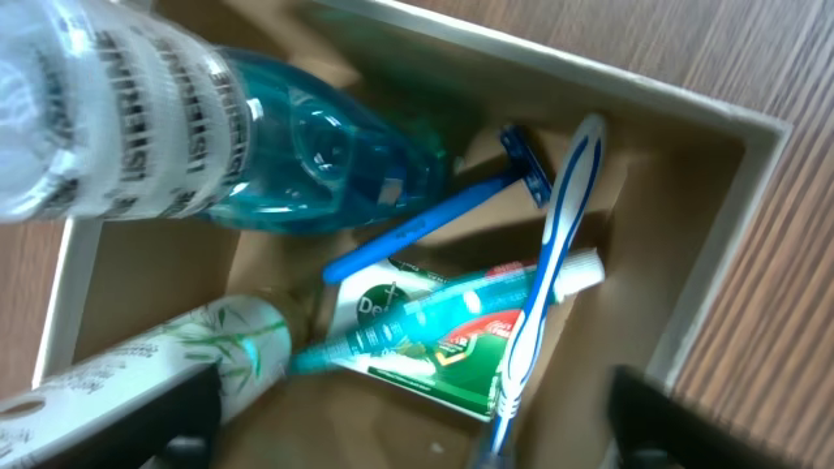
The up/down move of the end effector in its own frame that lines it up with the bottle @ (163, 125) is 6.0 cm up.
